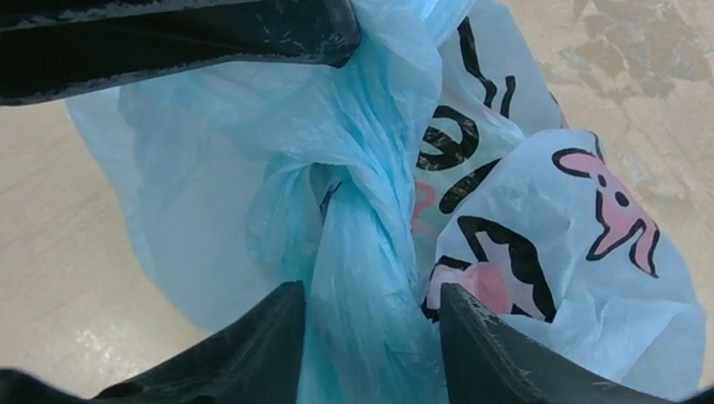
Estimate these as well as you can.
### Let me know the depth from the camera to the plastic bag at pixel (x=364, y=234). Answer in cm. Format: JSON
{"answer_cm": 13.3}

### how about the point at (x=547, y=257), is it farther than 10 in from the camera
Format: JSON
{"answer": false}

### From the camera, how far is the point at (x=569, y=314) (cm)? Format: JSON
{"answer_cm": 14.0}

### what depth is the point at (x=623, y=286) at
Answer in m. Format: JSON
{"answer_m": 0.149}

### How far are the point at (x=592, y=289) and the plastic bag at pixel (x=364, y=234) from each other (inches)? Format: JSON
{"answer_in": 2.6}

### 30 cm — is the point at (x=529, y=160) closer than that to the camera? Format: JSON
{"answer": true}

